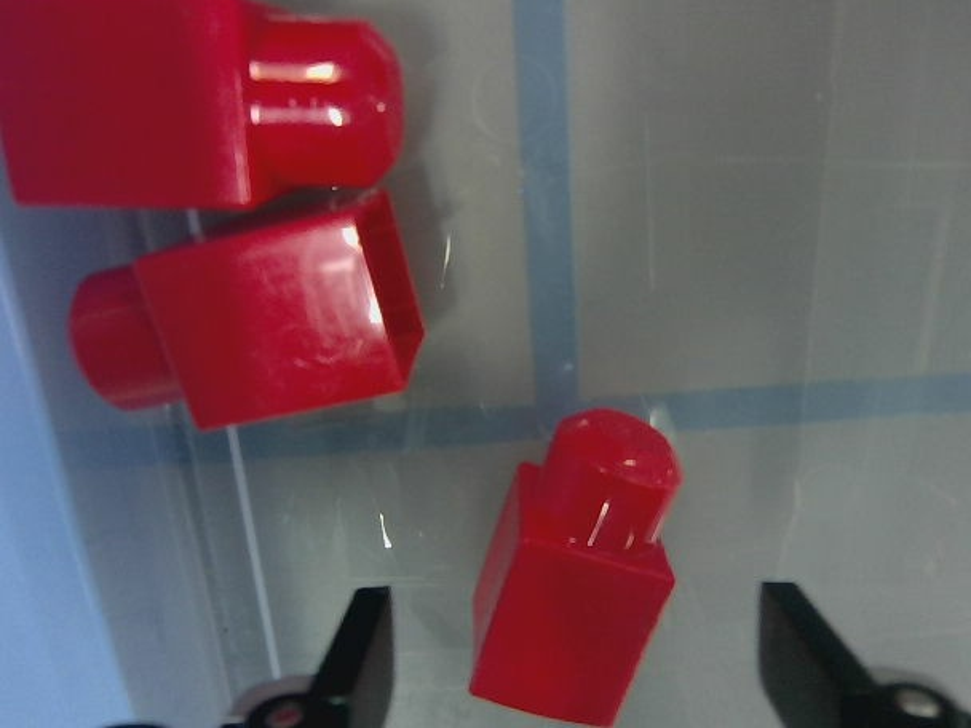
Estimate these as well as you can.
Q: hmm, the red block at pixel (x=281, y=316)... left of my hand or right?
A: left
